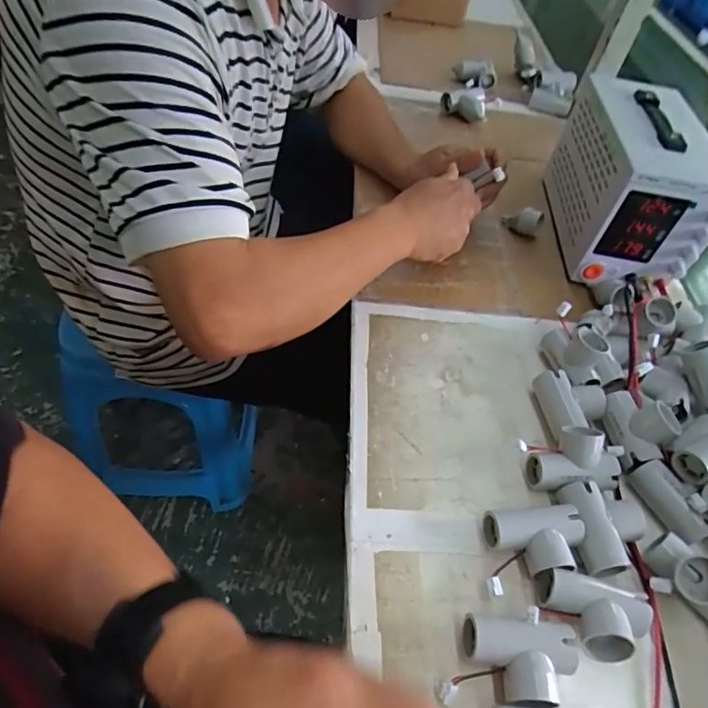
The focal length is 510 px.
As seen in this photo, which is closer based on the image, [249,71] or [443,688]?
[443,688]

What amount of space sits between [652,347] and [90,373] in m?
0.837

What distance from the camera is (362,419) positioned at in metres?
0.493

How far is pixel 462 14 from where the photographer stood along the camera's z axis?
131.1 centimetres

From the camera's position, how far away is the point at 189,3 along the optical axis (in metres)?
0.429

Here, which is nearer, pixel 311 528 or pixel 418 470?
pixel 418 470

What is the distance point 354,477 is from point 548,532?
16.5 centimetres

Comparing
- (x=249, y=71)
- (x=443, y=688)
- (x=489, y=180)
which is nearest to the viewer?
(x=443, y=688)

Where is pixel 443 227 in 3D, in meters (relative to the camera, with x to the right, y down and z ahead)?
(0.098, -0.135, 0.580)

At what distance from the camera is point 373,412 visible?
0.499 metres

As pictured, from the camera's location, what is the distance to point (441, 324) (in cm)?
60.2

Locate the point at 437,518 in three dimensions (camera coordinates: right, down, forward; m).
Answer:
(0.072, 0.143, 0.430)

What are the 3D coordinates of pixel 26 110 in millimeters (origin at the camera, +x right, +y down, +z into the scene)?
(-333, -244, 543)

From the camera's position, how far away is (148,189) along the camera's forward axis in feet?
1.369

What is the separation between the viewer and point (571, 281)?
680 millimetres

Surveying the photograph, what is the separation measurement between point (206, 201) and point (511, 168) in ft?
2.123

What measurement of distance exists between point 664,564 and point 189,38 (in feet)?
1.849

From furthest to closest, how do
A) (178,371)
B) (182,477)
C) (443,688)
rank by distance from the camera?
1. (182,477)
2. (178,371)
3. (443,688)

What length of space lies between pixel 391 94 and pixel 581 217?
52.6 centimetres

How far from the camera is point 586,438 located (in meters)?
0.450

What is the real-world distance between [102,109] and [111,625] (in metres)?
0.384

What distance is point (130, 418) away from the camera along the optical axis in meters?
1.297

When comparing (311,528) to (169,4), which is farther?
(311,528)
